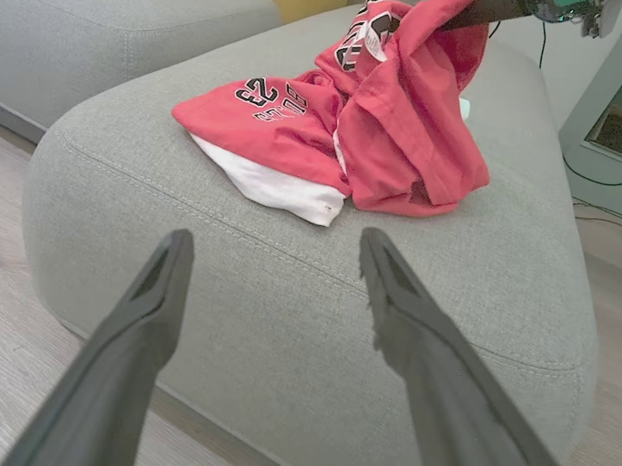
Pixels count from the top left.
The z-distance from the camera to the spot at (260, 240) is 33.4 centimeters.
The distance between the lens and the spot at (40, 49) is 65.1 centimeters.
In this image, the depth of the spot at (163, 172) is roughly 35.5 centimeters.
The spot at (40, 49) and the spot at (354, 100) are 62.6 centimeters apart.
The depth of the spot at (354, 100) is 32.4 centimeters.
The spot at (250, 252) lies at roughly 33.3 centimeters from the camera.
